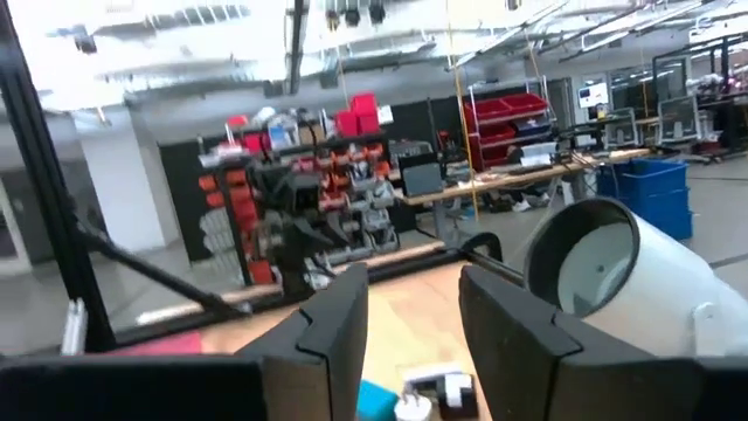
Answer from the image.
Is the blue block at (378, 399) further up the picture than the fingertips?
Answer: No
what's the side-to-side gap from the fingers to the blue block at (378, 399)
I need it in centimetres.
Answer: Left 0.9 centimeters
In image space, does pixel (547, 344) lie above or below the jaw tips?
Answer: Below
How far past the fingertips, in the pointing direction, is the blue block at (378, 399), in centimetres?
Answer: 18.2 centimeters
